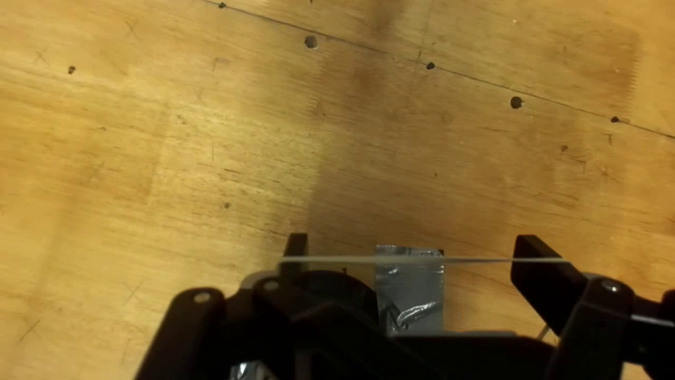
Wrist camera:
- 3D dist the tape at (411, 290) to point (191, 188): 16.7 centimetres
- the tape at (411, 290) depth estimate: 27.0 centimetres
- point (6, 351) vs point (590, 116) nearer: Point (6, 351)
